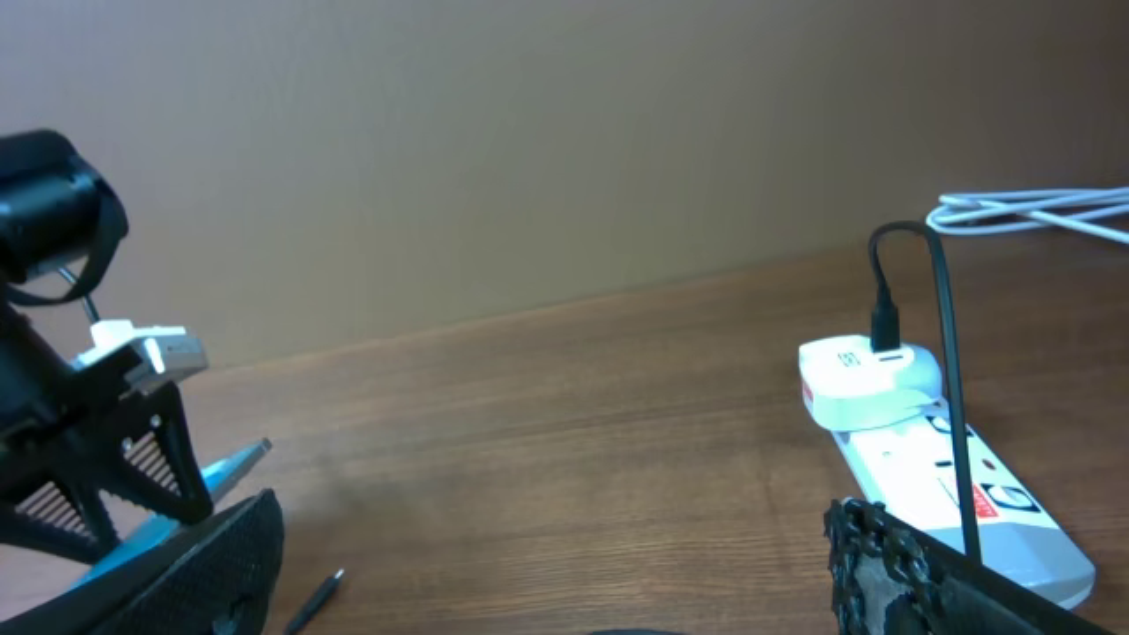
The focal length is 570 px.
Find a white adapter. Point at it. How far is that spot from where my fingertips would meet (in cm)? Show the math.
Where the fingertips would meet: pixel (557, 526), depth ≈ 9.5 cm
White adapter: pixel (868, 388), depth ≈ 31.1 cm
Forward = object depth - fingertip depth = 31.1 - 9.5 = 21.6 cm
Right of the fingertips ≈ 17.0 cm
Down from the fingertips ≈ 0.5 cm
Total distance = sqrt(forward^2 + right^2 + down^2) = sqrt(21.6^2 + 17.0^2 + 0.5^2) = 27.5 cm
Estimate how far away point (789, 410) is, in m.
0.39
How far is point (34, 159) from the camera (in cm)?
29.3
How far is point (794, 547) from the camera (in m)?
0.29
